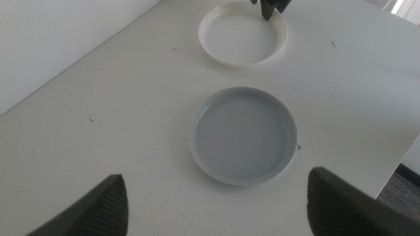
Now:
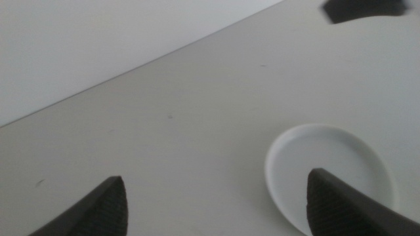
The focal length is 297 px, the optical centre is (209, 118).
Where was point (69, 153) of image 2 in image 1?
[2, 179]
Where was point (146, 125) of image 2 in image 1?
[76, 132]
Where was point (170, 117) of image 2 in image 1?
[99, 118]
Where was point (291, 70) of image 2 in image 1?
[206, 49]
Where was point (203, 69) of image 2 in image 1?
[123, 66]
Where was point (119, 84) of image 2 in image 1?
[40, 99]
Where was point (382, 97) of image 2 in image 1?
[288, 55]
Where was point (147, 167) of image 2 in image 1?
[85, 171]
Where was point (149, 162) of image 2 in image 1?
[86, 166]
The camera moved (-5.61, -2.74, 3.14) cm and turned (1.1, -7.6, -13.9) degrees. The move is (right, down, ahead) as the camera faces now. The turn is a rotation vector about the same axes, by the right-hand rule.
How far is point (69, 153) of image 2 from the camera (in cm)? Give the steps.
In image 1: (2, 179)
Lens distortion: small
With the camera's turn undone = (2, 179) rotated by (-1.1, 7.6, 13.9) degrees = (47, 137)
Parallax in x = 47 - 69 = -22 px
Pixels from centre = 47 - 209 = -162 px
Depth = (focal length * move right - pixels from centre * move ahead) / parallax = (297 * (-5.61) - (-162) * 3.14) / (-22) = (-1666.17 - (-508.68)) / (-22) = -1157.49 / (-22) = 52.6 cm
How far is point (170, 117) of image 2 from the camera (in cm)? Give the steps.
In image 1: (99, 118)
Lens distortion: small
With the camera's turn undone = (99, 118) rotated by (-1.1, 7.6, 13.9) degrees = (144, 103)
Parallax in x = 144 - 170 = -26 px
Pixels from centre = 144 - 209 = -65 px
Depth = (focal length * move right - pixels from centre * move ahead) / parallax = (297 * (-5.61) - (-65) * 3.14) / (-26) = (-1666.17 - (-204.1)) / (-26) = -1462.07 / (-26) = 56.2 cm
